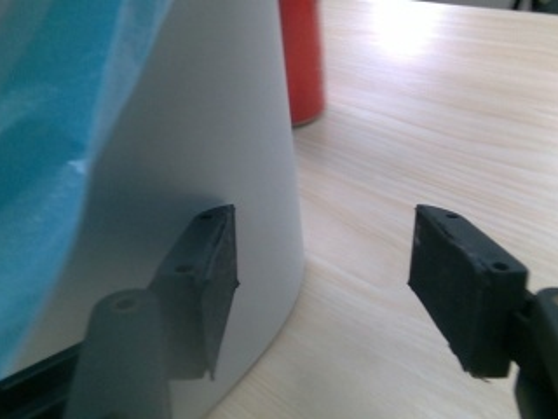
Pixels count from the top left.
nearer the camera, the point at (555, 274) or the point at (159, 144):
The point at (159, 144)
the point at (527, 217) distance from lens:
21 cm
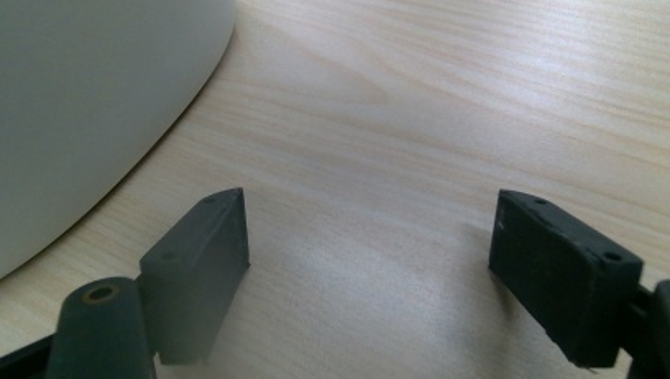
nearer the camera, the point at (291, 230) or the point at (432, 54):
The point at (291, 230)
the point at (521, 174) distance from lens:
12 cm
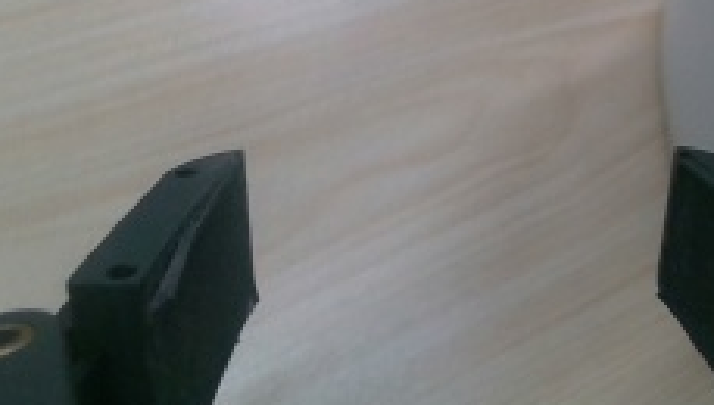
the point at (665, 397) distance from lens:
14 cm
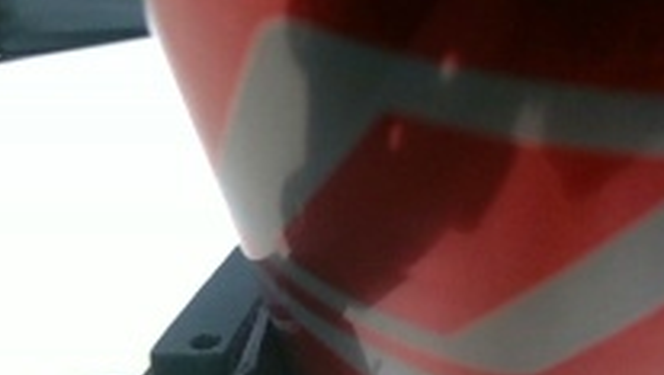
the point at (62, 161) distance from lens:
39 cm
